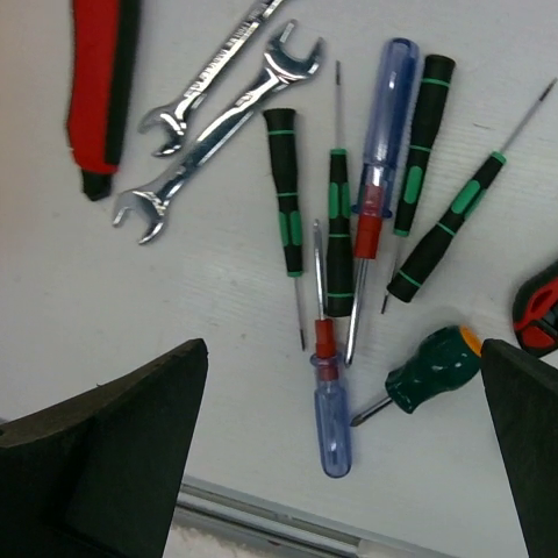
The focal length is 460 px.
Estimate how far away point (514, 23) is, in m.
0.243
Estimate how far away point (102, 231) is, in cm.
30.0
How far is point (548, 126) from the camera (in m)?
0.249
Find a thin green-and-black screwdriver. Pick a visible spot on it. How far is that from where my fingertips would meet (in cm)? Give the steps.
Where the fingertips would meet: pixel (341, 354), depth ≈ 14.9 cm
Thin green-and-black screwdriver: pixel (423, 260), depth ≈ 26.0 cm
Ahead = object depth - fingertip depth = 26.0 - 14.9 = 11.1 cm
Right of the fingertips ≈ 4.5 cm
Down from the fingertips ≈ -3.5 cm
Total distance = sqrt(ahead^2 + right^2 + down^2) = sqrt(11.1^2 + 4.5^2 + (-3.5)^2) = 12.5 cm
